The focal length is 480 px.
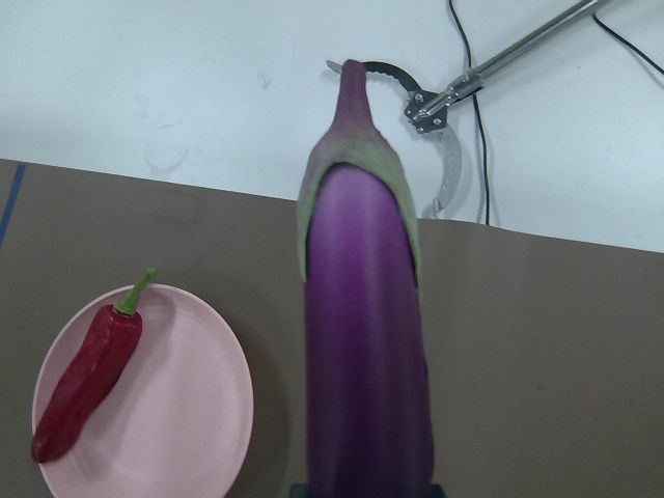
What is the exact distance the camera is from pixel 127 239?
1.521ft

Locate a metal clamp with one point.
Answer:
(445, 104)

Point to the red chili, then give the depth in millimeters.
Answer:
(88, 378), 382 millimeters

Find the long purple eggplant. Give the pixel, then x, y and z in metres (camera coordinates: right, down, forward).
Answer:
(362, 342), at (0.007, 0.021, 0.110)

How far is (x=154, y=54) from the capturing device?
0.643m

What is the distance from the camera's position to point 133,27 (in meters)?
0.663

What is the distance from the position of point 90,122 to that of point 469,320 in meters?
0.554

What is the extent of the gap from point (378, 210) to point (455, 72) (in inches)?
18.42

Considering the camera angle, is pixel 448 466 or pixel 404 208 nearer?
pixel 404 208

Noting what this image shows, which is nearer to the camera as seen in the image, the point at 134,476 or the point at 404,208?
the point at 404,208

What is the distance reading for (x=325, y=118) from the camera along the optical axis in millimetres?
560

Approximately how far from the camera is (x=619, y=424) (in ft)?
1.090

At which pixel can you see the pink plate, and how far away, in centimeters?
[198,415], 40.2 centimeters

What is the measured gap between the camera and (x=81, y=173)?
1.624 feet

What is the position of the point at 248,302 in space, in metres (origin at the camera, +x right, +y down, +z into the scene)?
(-0.072, 0.045, 0.418)

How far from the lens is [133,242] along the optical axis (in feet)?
1.513

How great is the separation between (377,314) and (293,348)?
296mm

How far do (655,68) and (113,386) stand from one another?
605 millimetres

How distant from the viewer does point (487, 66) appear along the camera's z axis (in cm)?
51.2

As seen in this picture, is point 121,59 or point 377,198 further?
point 121,59

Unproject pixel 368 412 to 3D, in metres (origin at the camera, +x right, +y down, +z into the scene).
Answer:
(0.008, 0.035, 0.105)
